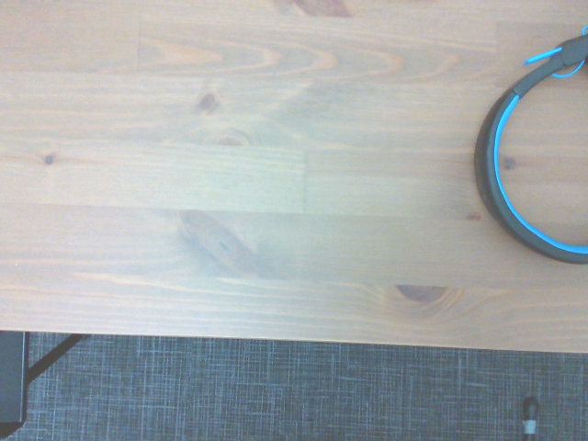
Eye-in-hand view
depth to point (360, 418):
112.8 centimeters.
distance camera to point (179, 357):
114.5 centimeters.
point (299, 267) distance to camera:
37.3 centimeters.
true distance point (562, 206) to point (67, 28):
35.5 centimeters.
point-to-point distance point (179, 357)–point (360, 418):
38.6 centimeters.
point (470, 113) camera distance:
38.0 centimeters.
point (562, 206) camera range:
37.6 centimeters.
